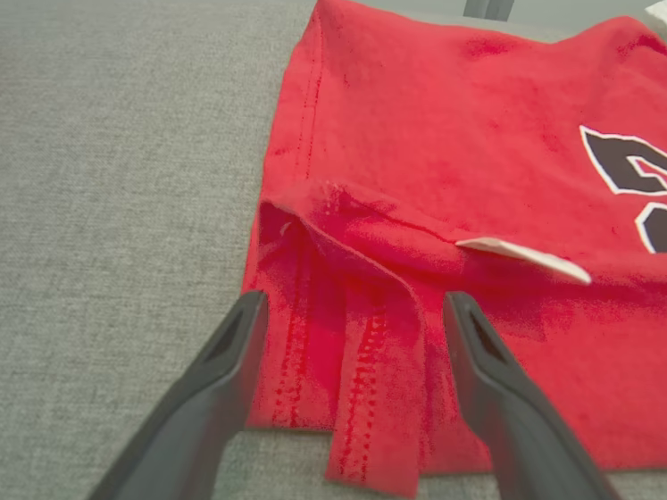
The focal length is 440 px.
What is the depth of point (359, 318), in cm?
12.4
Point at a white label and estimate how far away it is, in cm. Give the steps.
Pixel: (522, 254)
Edge pixels: (468, 239), (589, 275)
Span in pixels = √((589 - 468)² + (275 - 239)²) = 126 px
Real span ≈ 3.8 cm
Depth = focal length × real span / span in pixels = 440 × 3.8 / 126 = 13.3 cm
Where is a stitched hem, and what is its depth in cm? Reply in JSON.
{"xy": [362, 403], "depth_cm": 11.3}
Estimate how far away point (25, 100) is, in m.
0.187
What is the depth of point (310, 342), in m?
0.124
